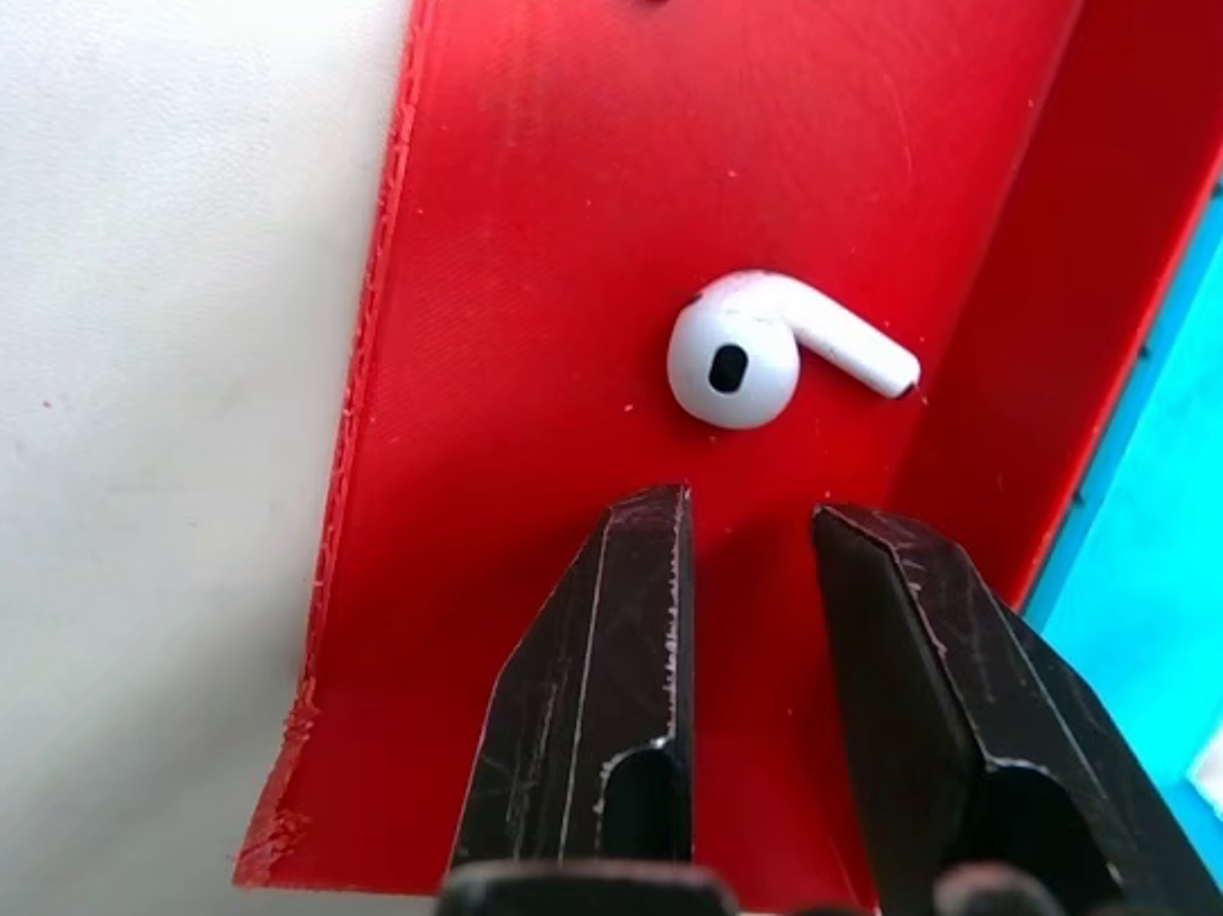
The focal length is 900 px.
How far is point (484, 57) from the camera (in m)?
0.087
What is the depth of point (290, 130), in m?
0.089
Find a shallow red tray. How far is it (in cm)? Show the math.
Location: (817, 116)
Endpoints: (362, 320), (1078, 467)
Span in the image = sqrt((1078 - 362)^2 + (467 - 320)^2) = 731 px
Actual span: about 7.3 cm
Depth = focal length * actual span / span in the image = 900 * 7.3 / 731 = 9.0 cm
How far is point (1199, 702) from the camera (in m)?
0.142
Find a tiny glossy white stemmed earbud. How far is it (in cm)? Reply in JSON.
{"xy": [735, 342], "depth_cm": 9.2}
